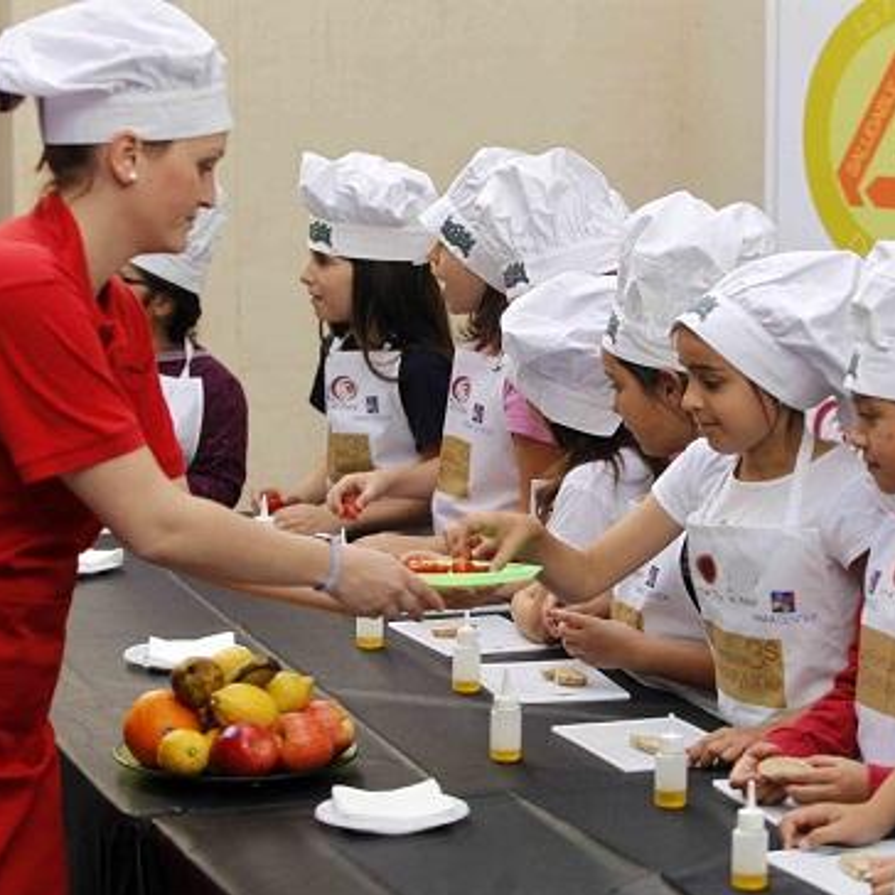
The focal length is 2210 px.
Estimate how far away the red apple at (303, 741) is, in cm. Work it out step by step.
Endpoints: (304, 711), (304, 771)
Physical size ≈ 7.7 cm
Size in the image = 771 - 711 = 60 px
Distance from the camera = focal length · physical size / size in the image = 2210 · 7.7 / 60 = 283.6 cm
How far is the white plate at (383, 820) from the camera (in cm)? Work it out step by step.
Endpoints: (313, 818), (469, 814)
Physical size ≈ 18.5 cm
Size in the image = √((469 - 313)² + (818 - 814)²) = 156 px
Distance from the camera = focal length · physical size / size in the image = 2210 · 18.5 / 156 = 262.1 cm
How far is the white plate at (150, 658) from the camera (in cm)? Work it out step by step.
Endpoints: (123, 653), (175, 665)
Physical size ≈ 8.6 cm
Size in the image = √((175 - 123)² + (665 - 653)²) = 53 px
Distance from the camera = focal length · physical size / size in the image = 2210 · 8.6 / 53 = 358.6 cm
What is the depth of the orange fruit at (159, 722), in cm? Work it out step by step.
Endpoints: (128, 750), (181, 702)
Physical size ≈ 9.3 cm
Size in the image = √((181 - 128)² + (750 - 702)²) = 72 px
Distance from the camera = focal length · physical size / size in the image = 2210 · 9.3 / 72 = 285.5 cm
